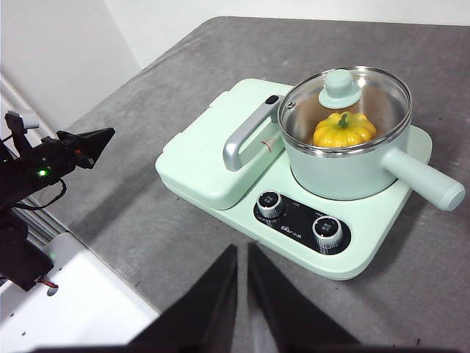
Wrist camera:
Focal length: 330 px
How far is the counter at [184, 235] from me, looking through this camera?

527 mm

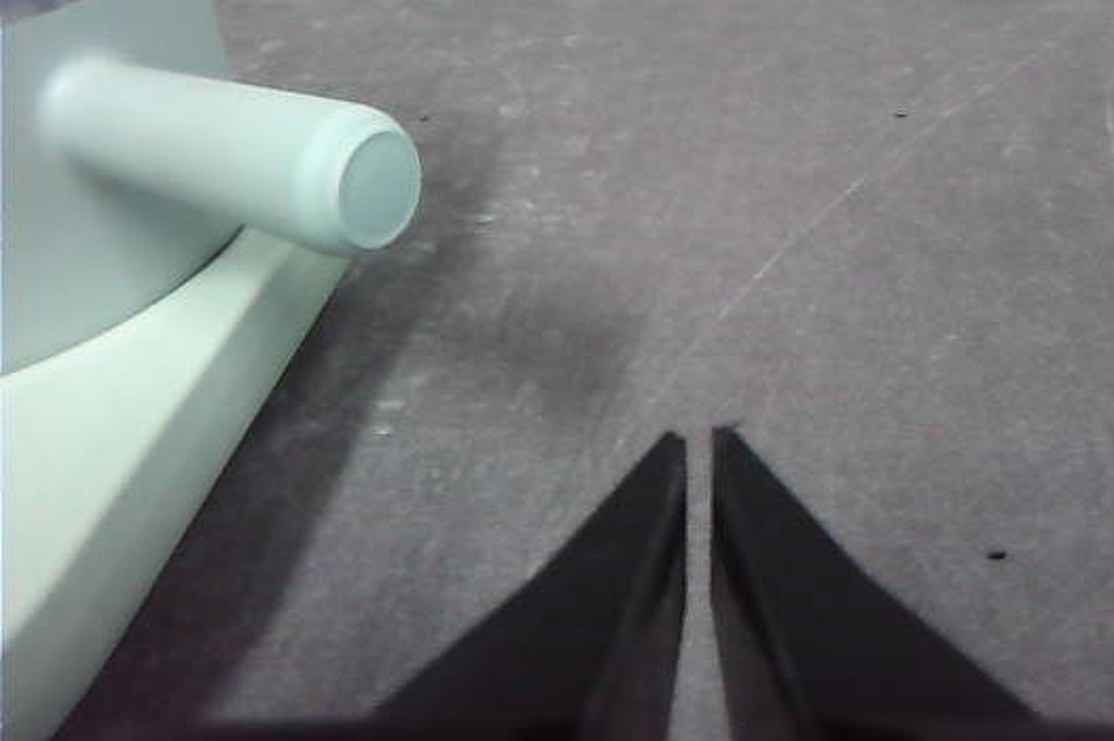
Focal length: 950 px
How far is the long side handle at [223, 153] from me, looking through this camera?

193 mm

